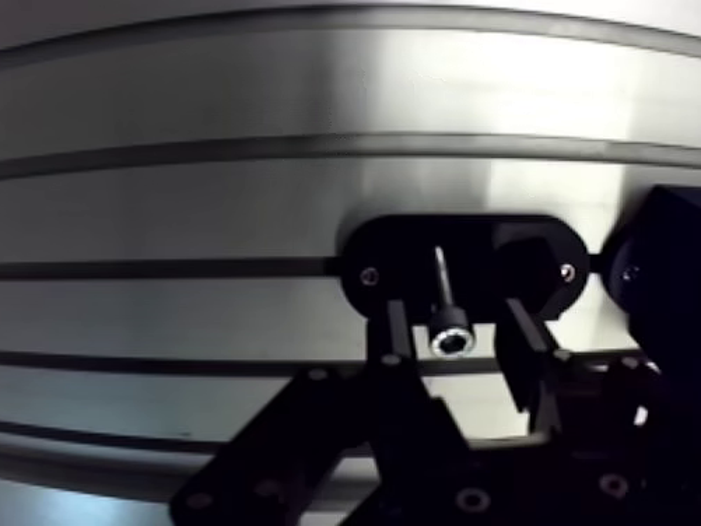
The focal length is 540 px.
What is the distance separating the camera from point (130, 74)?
190 millimetres

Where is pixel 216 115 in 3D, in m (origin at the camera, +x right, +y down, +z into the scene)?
(-0.052, -0.057, 0.197)

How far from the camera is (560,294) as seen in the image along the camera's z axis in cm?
21.0

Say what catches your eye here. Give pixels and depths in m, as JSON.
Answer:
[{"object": "small steel socket-head bolt", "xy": [444, 287], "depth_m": 0.190}, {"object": "black oval holder", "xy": [371, 255], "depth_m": 0.210}]

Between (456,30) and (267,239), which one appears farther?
(267,239)

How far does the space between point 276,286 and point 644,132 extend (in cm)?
16.9

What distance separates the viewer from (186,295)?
22.6 cm

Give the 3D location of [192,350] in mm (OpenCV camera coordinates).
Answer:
(-72, 40, 236)

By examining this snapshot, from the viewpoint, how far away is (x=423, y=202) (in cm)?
21.0

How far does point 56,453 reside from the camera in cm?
26.7

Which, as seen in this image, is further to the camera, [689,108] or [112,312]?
[112,312]

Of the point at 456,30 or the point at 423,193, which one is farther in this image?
the point at 423,193

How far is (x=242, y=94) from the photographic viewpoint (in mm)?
194

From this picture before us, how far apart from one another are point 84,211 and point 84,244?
15 millimetres

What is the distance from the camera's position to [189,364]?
0.804 ft

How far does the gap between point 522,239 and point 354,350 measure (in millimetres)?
87

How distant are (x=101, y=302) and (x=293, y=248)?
0.095 meters

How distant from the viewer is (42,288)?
0.226 meters
